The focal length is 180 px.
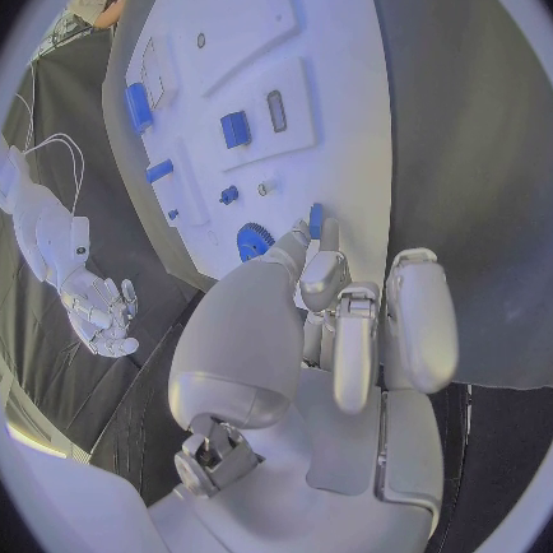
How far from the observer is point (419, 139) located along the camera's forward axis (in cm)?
7.2

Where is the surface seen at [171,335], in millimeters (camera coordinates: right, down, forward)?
(-760, 345, 1104)

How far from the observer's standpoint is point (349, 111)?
8.4 centimetres

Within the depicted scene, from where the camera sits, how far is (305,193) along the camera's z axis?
140 millimetres

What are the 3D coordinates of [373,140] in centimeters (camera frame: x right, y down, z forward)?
(6.2, -7.0, 8.6)

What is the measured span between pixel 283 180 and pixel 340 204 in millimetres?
53

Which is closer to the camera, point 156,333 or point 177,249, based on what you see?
point 177,249

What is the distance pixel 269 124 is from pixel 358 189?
0.257ft

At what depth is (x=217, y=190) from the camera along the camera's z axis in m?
0.201

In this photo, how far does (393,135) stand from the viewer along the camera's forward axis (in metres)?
0.081

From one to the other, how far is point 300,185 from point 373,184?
0.061m

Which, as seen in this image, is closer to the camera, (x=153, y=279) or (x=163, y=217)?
(x=163, y=217)

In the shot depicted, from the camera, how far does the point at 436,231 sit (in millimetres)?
94

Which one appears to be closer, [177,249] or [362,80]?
[362,80]

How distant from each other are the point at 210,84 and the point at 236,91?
0.030 metres

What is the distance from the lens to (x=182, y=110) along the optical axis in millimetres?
153

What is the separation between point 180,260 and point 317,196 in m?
0.472

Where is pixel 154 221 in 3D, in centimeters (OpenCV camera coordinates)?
(-37.1, -12.9, 44.4)

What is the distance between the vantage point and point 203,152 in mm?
174

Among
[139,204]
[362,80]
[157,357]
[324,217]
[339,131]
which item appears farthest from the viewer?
[157,357]

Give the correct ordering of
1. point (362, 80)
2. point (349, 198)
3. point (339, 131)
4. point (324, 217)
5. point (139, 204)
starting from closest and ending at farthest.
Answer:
point (362, 80) → point (339, 131) → point (349, 198) → point (324, 217) → point (139, 204)

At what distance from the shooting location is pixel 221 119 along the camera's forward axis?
0.111 metres
